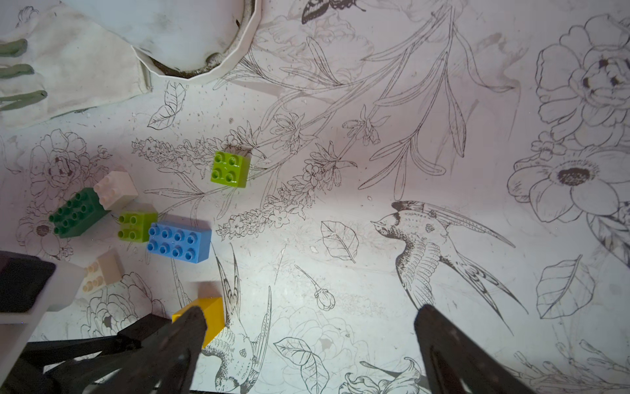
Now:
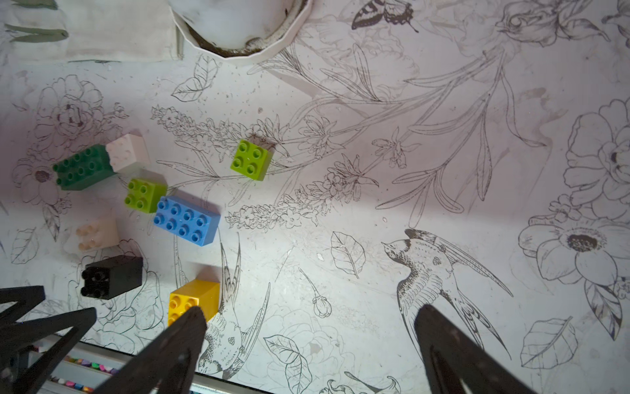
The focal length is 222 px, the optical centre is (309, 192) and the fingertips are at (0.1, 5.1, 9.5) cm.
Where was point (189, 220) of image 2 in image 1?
[181, 240]
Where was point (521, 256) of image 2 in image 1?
[514, 204]
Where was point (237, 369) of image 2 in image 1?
[253, 381]
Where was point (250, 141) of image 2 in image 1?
[227, 151]
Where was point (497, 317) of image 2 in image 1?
[503, 271]
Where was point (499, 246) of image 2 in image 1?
[489, 199]
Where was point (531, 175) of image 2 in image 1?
[505, 121]
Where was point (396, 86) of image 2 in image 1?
[355, 67]
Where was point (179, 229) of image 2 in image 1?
[173, 251]
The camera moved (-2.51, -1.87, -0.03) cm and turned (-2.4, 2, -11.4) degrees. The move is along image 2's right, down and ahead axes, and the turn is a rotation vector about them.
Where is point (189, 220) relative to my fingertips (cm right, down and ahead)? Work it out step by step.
Match in image 1: (181, 240)
Lens distortion: small
With the camera's turn undone = (181, 240) rotated by (2.4, -2, 11.4) degrees = (165, 204)
Parallax in x = 165 - 189 = -24 px
Pixels from centre = 165 - 309 = -144 px
Depth = (focal length × move right - pixels from centre × move ahead) / parallax = (222 × (-2.51) - (-144) × (-0.03)) / (-24) = (-557.22 - 4.32) / (-24) = -561.54 / (-24) = 23.4 cm
Right of the camera ≈ -12.6 cm
Down from the camera ≈ 2.7 cm
From the fingertips = (right, down, depth) - fingertips = (-12.6, 2.7, 23.4) - (0.1, 5.1, 9.5) = (-12.7, -2.4, 13.9) cm
Between the fingers? no
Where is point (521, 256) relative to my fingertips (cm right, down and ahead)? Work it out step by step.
Match in image 1: (514, 204)
Lens distortion: small
With the camera's turn undone = (514, 204) rotated by (2.4, -2, 11.4) degrees = (494, 233)
Parallax in x = 494 - 521 = -27 px
Pixels from centre = 494 - 309 = 185 px
Depth = (focal length × move right - pixels from centre × move ahead) / parallax = (222 × (-2.51) - 185 × (-0.03)) / (-27) = (-557.22 - (-5.55)) / (-27) = -551.67 / (-27) = 20.4 cm
Right of the camera ≈ 19.6 cm
Down from the camera ≈ 5.5 cm
From the fingertips = (right, down, depth) - fingertips = (19.6, 5.5, 20.4) - (0.1, 5.1, 9.5) = (19.5, 0.4, 10.9) cm
Between the fingers? no
